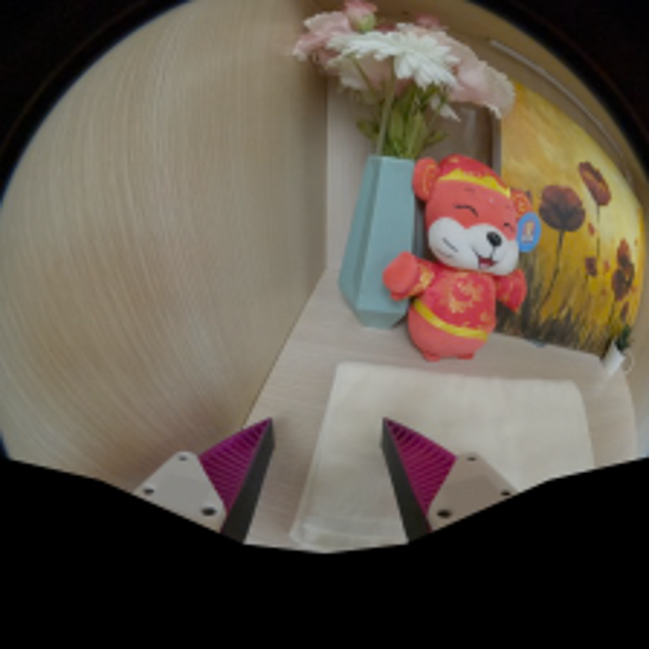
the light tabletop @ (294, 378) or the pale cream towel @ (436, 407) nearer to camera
pale cream towel
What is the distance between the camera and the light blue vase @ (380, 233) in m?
0.229
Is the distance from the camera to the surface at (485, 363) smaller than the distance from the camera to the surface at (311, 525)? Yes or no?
No
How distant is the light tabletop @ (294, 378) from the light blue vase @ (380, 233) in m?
0.167
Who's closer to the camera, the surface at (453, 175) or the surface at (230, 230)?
surface at (230, 230)
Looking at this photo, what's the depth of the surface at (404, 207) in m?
0.211
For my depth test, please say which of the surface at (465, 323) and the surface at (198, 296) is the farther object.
surface at (465, 323)
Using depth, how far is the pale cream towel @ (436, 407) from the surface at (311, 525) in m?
0.151
